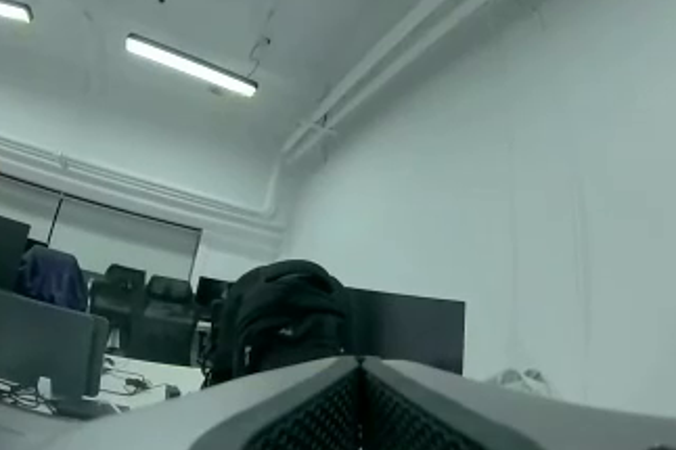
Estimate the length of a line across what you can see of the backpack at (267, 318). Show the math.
Real size ~ 31.1 cm
Edge pixels: (212, 331), (349, 300)
Size in pixels = sqrt((349 - 212)**2 + (331 - 300)**2) = 140 px
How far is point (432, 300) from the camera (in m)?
1.102
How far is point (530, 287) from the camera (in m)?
1.156
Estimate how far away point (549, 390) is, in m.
0.949
